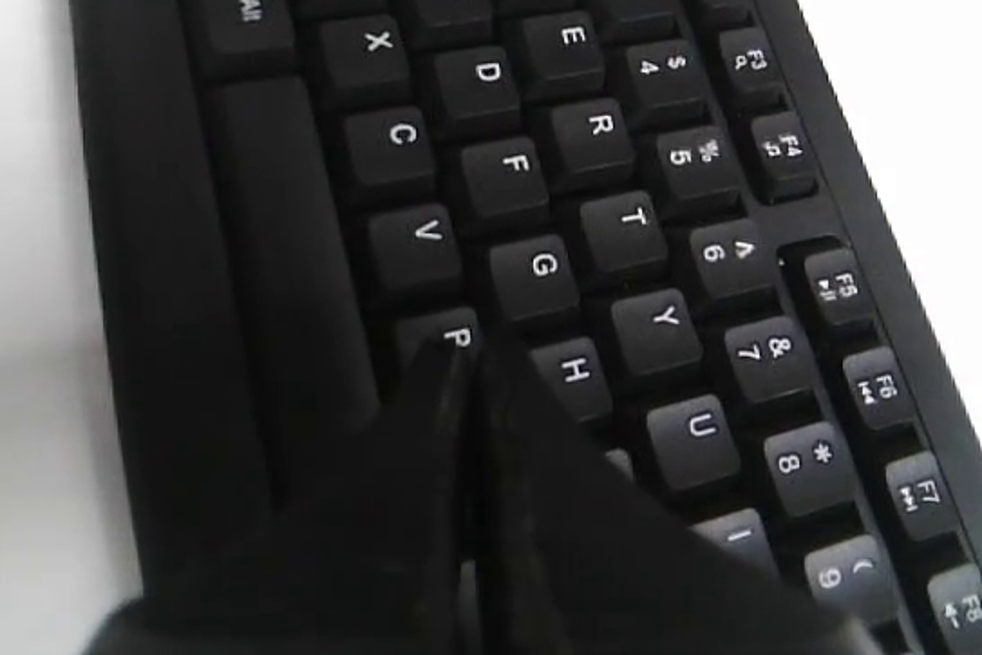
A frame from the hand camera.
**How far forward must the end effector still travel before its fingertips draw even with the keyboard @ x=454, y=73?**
approx. 6.3cm

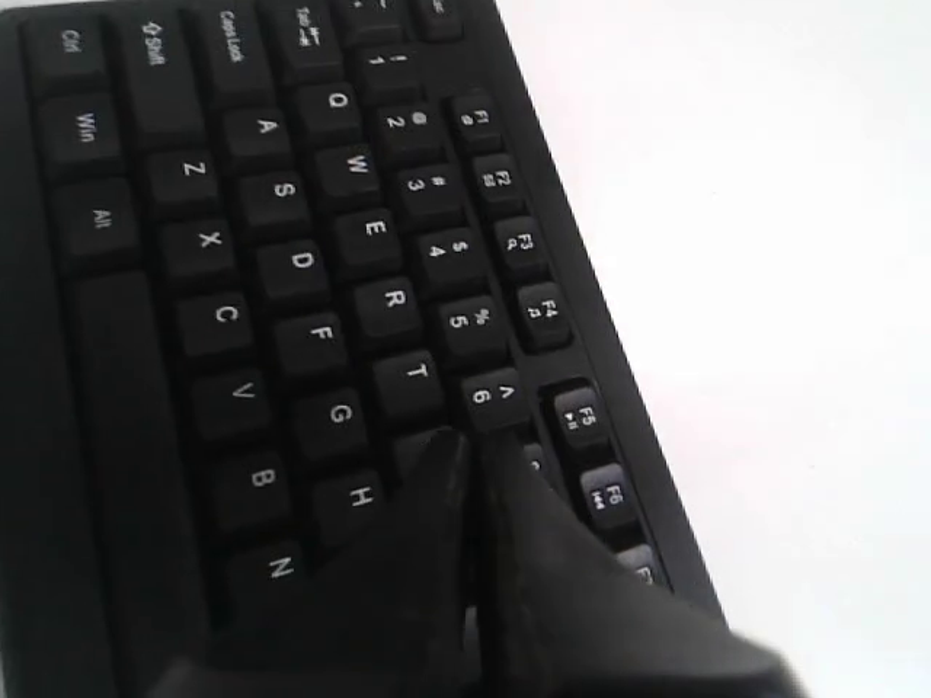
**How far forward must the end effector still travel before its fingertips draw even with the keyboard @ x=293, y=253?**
approx. 6.5cm

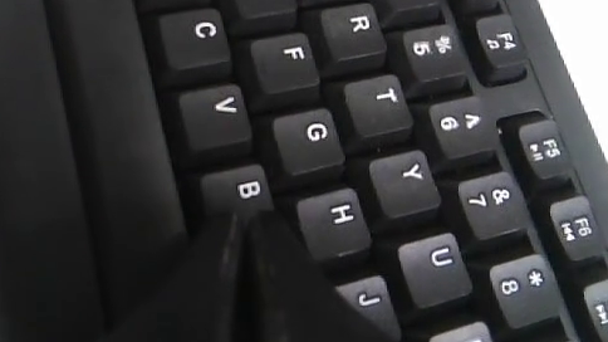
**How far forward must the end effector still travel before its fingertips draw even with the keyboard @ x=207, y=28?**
approx. 3.9cm

